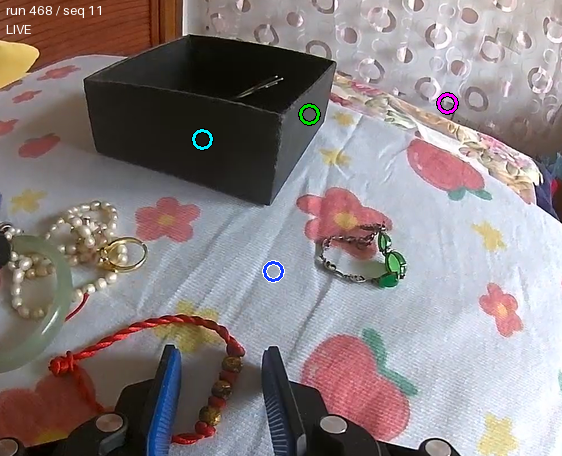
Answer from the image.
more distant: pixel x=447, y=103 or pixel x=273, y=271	pixel x=447, y=103
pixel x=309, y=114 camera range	21.2 cm
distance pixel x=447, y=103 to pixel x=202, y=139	200.5 cm
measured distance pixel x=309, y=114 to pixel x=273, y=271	10.6 cm
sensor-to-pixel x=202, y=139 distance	17.8 cm
